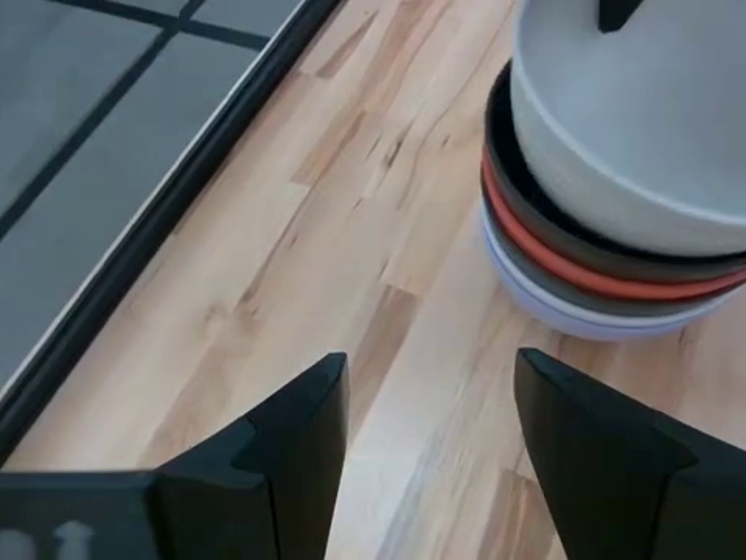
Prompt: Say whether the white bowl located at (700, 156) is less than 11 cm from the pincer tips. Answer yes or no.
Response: No.

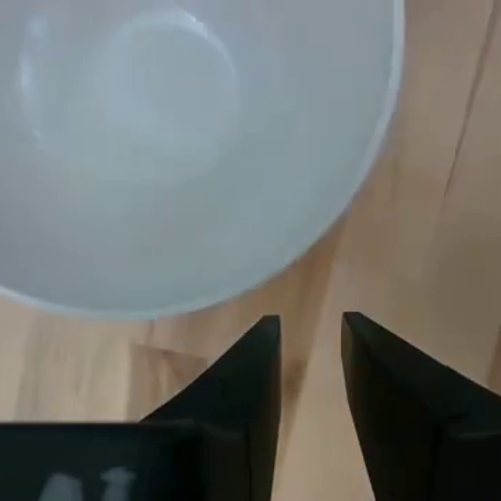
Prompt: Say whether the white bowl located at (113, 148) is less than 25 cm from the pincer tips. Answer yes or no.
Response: Yes.

